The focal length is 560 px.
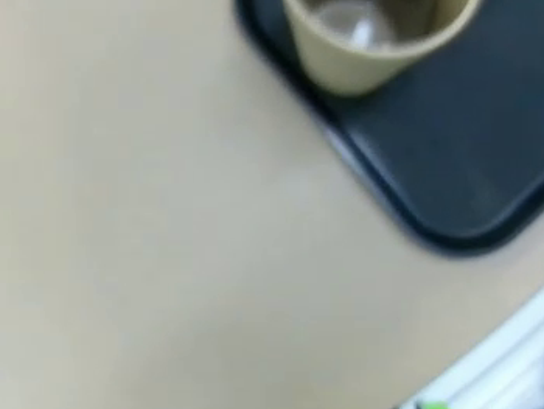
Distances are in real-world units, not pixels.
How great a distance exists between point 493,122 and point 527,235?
0.267 ft

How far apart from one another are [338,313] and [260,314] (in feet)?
0.173

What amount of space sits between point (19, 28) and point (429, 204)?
12.38 inches

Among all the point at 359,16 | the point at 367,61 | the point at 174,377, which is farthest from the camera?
the point at 174,377

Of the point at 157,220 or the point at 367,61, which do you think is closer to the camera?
the point at 367,61

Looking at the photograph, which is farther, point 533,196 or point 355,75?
point 533,196

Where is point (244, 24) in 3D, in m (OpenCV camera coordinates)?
(-0.017, -0.119, 0.360)

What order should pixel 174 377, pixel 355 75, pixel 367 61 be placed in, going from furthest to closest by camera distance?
pixel 174 377
pixel 355 75
pixel 367 61

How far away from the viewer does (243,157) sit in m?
0.372

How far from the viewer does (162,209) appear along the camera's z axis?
1.233ft

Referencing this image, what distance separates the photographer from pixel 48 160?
37.5 centimetres

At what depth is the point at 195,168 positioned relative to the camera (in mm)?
374

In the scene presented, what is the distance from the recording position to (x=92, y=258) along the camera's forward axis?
379 mm

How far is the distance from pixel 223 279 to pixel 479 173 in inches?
7.42

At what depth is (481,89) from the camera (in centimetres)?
36.2

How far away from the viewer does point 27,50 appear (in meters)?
0.370

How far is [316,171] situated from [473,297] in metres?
0.140

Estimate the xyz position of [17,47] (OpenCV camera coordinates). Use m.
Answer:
(-0.182, -0.115, 0.370)

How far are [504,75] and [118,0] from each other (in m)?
0.271

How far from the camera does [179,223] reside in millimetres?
376

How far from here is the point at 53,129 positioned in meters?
0.373

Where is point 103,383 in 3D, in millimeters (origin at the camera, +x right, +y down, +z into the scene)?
(-122, 131, 385)
